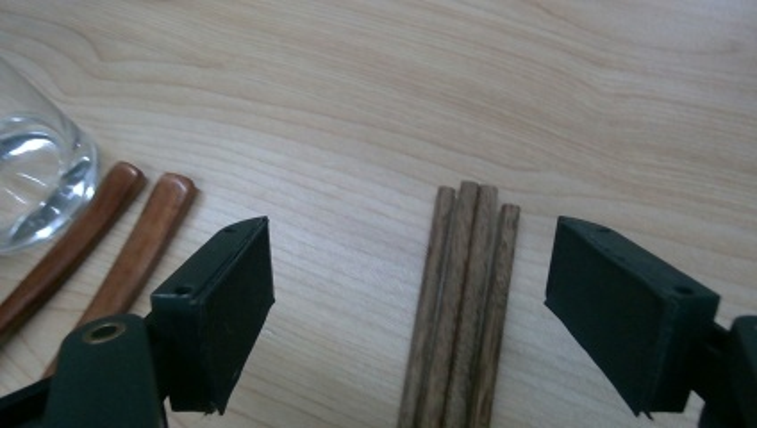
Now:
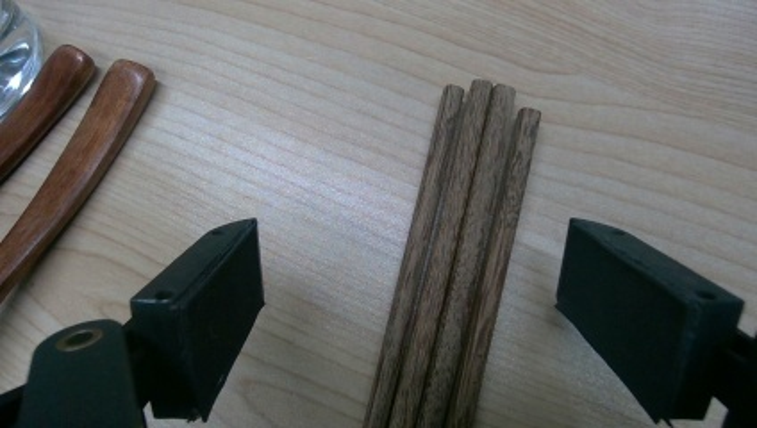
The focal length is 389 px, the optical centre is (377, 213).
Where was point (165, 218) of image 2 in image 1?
hidden
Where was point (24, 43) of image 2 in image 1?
[85, 156]
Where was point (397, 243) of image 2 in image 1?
[406, 324]
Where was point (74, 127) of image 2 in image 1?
[128, 231]
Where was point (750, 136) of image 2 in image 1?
[694, 219]
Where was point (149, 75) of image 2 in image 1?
[190, 185]
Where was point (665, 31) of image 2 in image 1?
[616, 132]
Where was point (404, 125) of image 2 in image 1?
[406, 220]
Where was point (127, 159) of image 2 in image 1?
[172, 257]
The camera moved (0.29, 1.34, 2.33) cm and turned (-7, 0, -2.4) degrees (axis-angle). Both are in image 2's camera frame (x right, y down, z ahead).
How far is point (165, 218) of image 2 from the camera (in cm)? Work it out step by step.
In image 1: hidden, so can't triangulate
Depth ≈ 12.2 cm
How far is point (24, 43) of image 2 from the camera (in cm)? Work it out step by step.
In image 1: (85, 156)
Lens distortion: small
Without the rotation = (85, 156) rotated by (7, 0, 2.4) degrees = (81, 94)
Shift in x = 81 - 24 = 57 px
Pixels from centre = 81 - 377 = -296 px
Depth = (focal length × move right - pixels from centre × move ahead) / shift = (389 × 0.29 - (-296) × 2.33) / 57 = (112.81 - (-689.68)) / 57 = 802.49 / 57 = 14.1 cm
